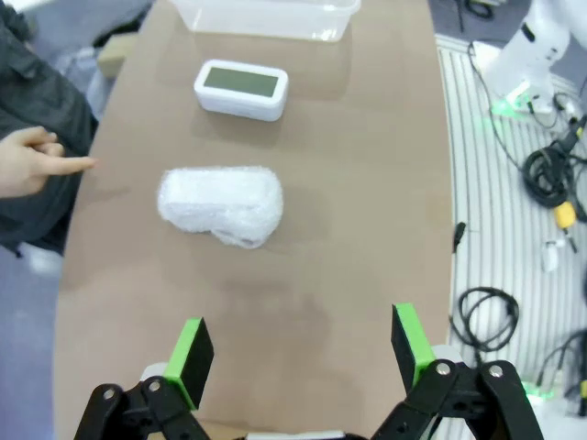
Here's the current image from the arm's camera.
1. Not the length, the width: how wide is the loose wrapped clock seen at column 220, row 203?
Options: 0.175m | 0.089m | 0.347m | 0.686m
0.089m
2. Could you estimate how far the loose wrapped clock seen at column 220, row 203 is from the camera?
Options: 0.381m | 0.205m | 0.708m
0.381m
